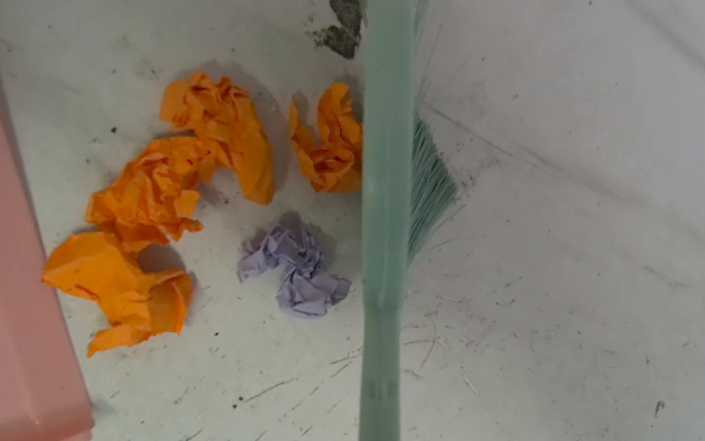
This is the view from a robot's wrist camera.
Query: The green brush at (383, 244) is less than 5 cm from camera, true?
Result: No.
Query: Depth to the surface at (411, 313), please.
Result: Approximately 22 cm.
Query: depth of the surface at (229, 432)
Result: Somewhere near 19 cm.
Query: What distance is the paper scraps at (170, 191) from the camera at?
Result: Somewhere near 16 cm.
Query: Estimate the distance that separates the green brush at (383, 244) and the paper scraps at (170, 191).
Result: My estimate is 10 cm.
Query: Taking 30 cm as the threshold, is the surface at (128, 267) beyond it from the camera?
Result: No.
